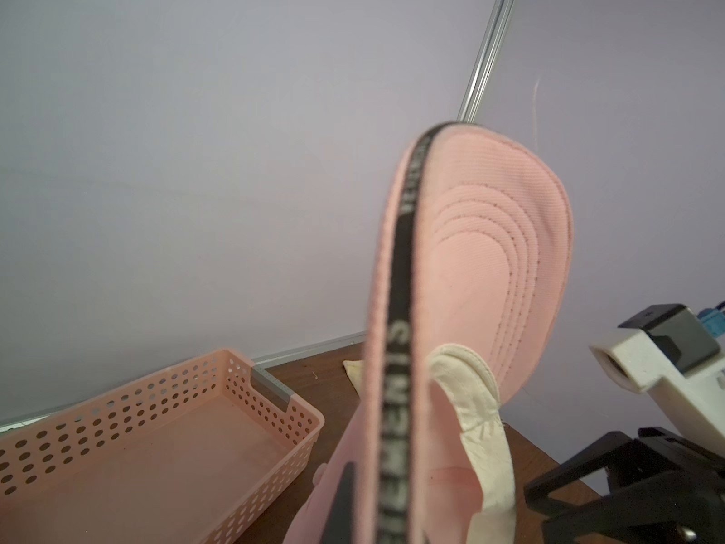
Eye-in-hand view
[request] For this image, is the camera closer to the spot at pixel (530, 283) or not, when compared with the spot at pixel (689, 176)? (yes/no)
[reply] yes
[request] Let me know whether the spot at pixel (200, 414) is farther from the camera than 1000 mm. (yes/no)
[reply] no
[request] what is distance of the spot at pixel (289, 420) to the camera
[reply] Judging by eye, the spot at pixel (289, 420) is 418 mm from the camera.
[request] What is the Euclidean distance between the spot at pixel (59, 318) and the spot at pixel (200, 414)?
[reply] Going straight from the spot at pixel (59, 318) to the spot at pixel (200, 414) covers 207 mm.
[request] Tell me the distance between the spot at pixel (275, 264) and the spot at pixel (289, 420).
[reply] The estimated distance from the spot at pixel (289, 420) to the spot at pixel (275, 264) is 248 mm.
